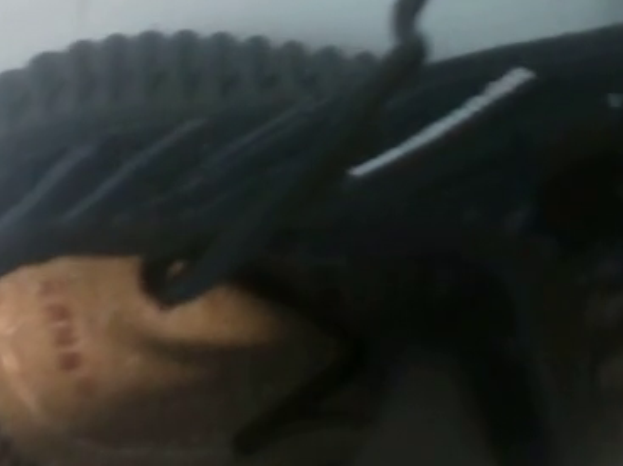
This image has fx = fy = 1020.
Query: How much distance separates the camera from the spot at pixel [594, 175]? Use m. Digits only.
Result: 0.151
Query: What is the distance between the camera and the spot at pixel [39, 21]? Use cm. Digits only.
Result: 18.8
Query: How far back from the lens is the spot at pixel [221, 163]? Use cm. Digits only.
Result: 15.4
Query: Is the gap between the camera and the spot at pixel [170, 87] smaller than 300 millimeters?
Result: yes
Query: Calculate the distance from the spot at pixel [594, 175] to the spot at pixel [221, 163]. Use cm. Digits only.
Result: 5.6
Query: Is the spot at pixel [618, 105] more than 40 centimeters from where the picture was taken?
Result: no
